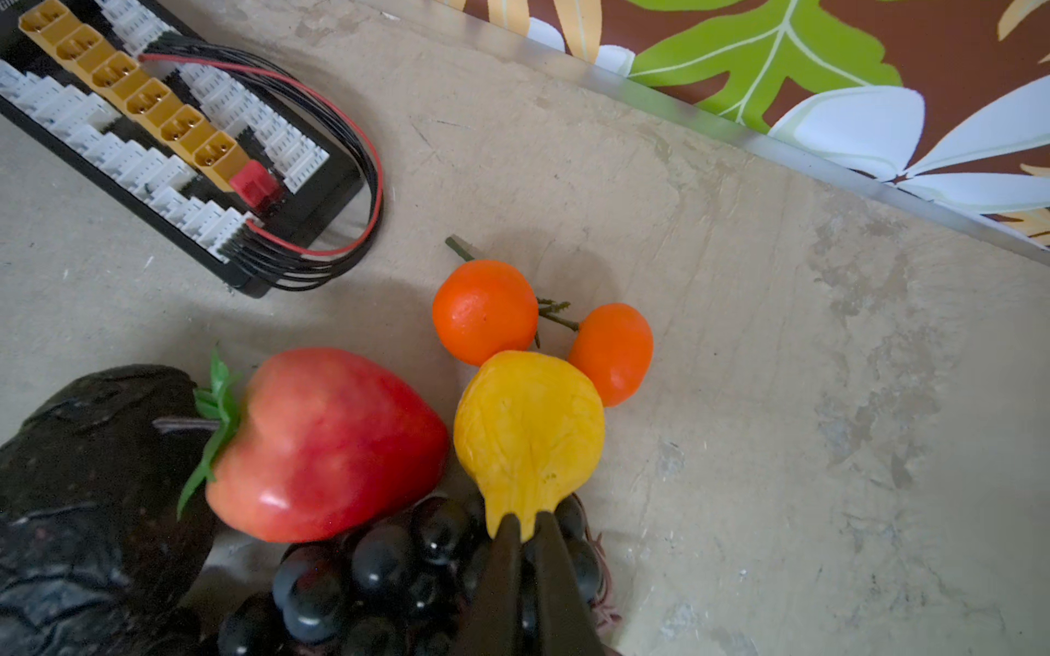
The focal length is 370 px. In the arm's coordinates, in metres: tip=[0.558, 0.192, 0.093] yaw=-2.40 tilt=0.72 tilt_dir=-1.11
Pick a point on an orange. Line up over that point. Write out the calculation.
Orange: at (486, 308)
Spot straight below the gripper: (524, 538)
Offset right in the image ≈ -0.006 m
Offset up in the image ≈ 0.066 m
Image right, in the arm's axes = (cos(yaw), sin(yaw)) = (cos(-2.40), sin(-2.40)) = (-0.737, -0.675)
Image up, in the arm's axes = (-sin(yaw), cos(yaw)) = (0.675, -0.737)
Move = offset right · image right + offset up · image up = -0.006 · (-0.737, -0.675) + 0.066 · (0.675, -0.737) = (0.049, -0.045) m
Target = tip + move = (0.558, 0.192) + (0.049, -0.045) = (0.607, 0.147) m
Length of the move = √(0.049² + (-0.045)²) = 0.067 m
Lined up before the move (within 0.02 m)? 0.067 ≥ 0.02, so no
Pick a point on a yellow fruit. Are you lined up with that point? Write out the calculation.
Yellow fruit: at (530, 415)
Spot straight below the gripper: (524, 538)
Offset right in the image ≈ 0.007 m
Offset up in the image ≈ 0.028 m
Image right, in the arm's axes = (cos(yaw), sin(yaw)) = (cos(-2.40), sin(-2.40)) = (-0.737, -0.675)
Image up, in the arm's axes = (-sin(yaw), cos(yaw)) = (0.675, -0.737)
Move = offset right · image right + offset up · image up = 0.007 · (-0.737, -0.675) + 0.028 · (0.675, -0.737) = (0.014, -0.025) m
Target = tip + move = (0.558, 0.192) + (0.014, -0.025) = (0.572, 0.167) m
Length of the move = √(0.014² + (-0.025)²) = 0.029 m
Lined up (within 0.02 m)? 0.029 ≥ 0.02, so no
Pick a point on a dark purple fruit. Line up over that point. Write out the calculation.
Dark purple fruit: at (249, 632)
Spot straight below the gripper: (524, 538)
Offset right in the image ≈ -0.075 m
Offset up in the image ≈ -0.032 m
Image right, in the arm's axes = (cos(yaw), sin(yaw)) = (cos(-2.40), sin(-2.40)) = (-0.737, -0.675)
Image up, in the arm's axes = (-sin(yaw), cos(yaw)) = (0.675, -0.737)
Move = offset right · image right + offset up · image up = -0.075 · (-0.737, -0.675) + (-0.032) · (0.675, -0.737) = (0.034, 0.074) m
Target = tip + move = (0.558, 0.192) + (0.034, 0.074) = (0.592, 0.266) m
Length of the move = √(0.034² + 0.074²) = 0.081 m
Lined up before the move (within 0.02 m)? 0.081 ≥ 0.02, so no
